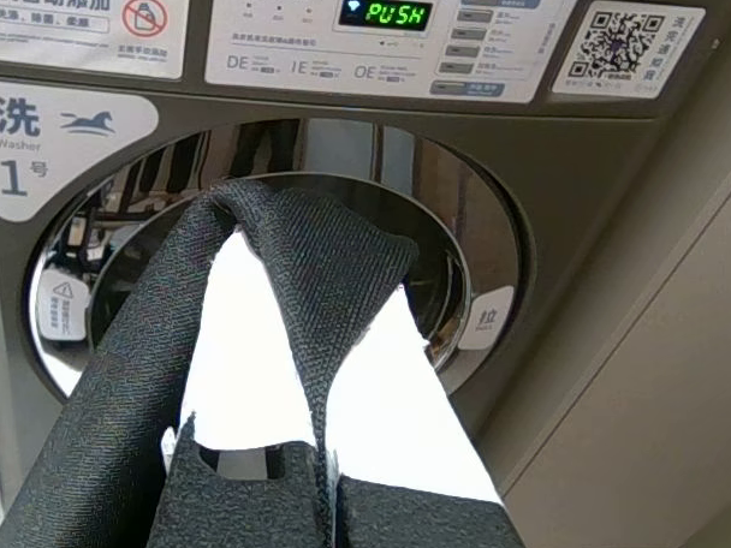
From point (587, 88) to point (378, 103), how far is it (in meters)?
0.183

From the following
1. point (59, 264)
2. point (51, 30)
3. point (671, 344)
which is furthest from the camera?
point (671, 344)

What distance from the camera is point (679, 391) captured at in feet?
3.577

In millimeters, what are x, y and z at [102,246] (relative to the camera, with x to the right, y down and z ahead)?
(-254, -26, 728)

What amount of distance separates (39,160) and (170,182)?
4.56 inches

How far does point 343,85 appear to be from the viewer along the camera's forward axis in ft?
2.104

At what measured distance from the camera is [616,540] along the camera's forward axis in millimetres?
1416

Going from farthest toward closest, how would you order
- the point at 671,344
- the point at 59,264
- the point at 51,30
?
1. the point at 671,344
2. the point at 59,264
3. the point at 51,30

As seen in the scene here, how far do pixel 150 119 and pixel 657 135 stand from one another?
467 millimetres

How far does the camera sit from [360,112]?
2.194ft

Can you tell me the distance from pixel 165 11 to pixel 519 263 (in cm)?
47.7

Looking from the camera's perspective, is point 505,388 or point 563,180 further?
point 505,388

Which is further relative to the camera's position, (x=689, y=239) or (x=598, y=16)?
(x=689, y=239)

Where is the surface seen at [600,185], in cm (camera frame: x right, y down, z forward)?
(22.2, -8.7, 81.3)

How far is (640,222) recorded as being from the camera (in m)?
0.898

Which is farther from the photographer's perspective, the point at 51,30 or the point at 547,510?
the point at 547,510

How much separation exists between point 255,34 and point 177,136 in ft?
0.377

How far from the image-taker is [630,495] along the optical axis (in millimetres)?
1303

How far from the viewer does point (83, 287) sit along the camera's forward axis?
756mm

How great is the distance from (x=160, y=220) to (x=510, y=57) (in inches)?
13.22

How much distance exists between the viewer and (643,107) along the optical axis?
29.48 inches

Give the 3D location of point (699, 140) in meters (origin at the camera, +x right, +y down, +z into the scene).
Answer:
(0.315, -0.130, 0.822)

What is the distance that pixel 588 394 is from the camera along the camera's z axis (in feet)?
3.488
